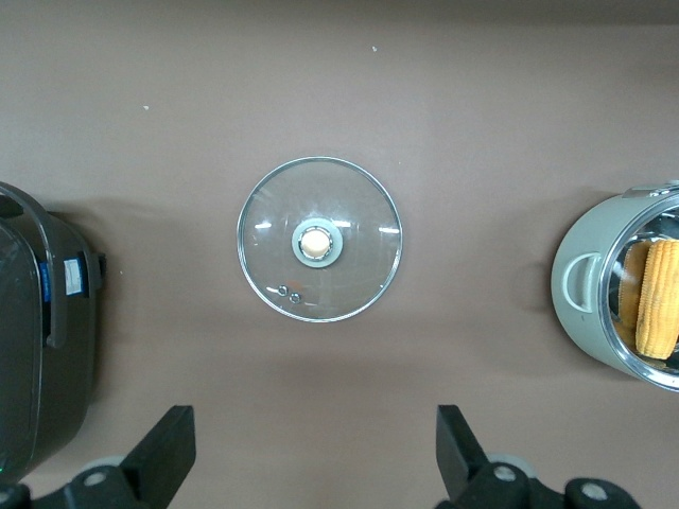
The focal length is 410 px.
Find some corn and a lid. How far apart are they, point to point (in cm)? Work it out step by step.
Corn: pixel (659, 302), depth ~ 51.7 cm
Lid: pixel (319, 223), depth ~ 57.4 cm
Gap across the image ~ 44.6 cm
Depth gap = 57.4 - 51.7 = 5.7 cm
Distance = sqrt(gap across the image**2 + depth gap**2) = sqrt(44.6**2 + 5.7**2) = 45.0 cm
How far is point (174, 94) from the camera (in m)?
0.589
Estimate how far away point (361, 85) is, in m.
0.582
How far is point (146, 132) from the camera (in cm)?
59.3
